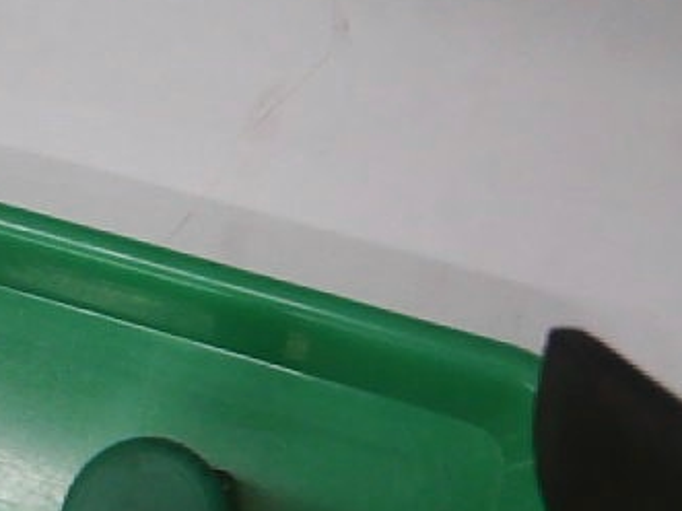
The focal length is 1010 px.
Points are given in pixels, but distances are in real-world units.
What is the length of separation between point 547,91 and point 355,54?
66mm

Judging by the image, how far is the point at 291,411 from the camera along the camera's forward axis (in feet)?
1.037

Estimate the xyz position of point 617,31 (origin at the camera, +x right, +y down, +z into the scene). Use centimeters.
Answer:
(9.6, -7.8, 36.1)

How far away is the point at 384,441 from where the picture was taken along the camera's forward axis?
0.316 meters

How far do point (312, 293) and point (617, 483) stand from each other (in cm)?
20.3

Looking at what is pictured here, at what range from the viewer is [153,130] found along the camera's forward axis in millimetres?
337

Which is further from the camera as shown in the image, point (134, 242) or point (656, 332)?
point (656, 332)

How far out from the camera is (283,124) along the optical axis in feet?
1.120

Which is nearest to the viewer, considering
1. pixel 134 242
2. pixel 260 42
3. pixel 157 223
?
pixel 134 242

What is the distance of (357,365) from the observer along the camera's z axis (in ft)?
1.012

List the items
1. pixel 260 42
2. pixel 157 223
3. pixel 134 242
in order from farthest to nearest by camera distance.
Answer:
pixel 260 42
pixel 157 223
pixel 134 242

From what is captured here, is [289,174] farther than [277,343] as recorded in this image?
Yes

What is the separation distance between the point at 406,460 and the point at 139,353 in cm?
8.7

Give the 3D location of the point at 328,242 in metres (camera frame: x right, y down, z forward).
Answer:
(-0.004, -0.004, 0.330)

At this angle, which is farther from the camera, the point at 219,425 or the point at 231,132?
the point at 231,132

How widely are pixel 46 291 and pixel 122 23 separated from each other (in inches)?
3.96

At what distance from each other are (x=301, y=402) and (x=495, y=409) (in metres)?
0.057

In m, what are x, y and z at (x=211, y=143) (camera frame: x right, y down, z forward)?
(-0.043, -0.037, 0.337)

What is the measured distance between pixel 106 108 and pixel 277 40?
0.065 m

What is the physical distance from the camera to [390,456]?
1.035 feet

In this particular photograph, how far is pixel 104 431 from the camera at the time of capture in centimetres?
31.0

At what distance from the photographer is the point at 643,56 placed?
0.359 metres

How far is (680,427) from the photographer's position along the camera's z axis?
0.312 ft
